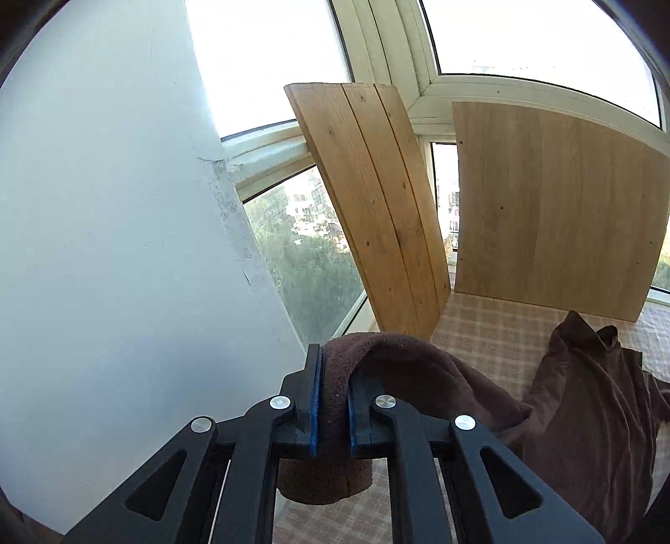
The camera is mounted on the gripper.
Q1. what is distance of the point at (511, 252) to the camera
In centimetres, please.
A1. 42.4 cm.

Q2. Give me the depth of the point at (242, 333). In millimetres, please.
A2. It's roughly 204 mm from the lens.

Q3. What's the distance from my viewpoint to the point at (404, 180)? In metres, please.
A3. 0.353 m or so.

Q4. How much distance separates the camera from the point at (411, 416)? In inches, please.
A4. Its depth is about 2.5 in.

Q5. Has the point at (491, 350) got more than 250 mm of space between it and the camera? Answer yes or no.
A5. Yes.

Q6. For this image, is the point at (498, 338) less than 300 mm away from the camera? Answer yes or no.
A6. No.

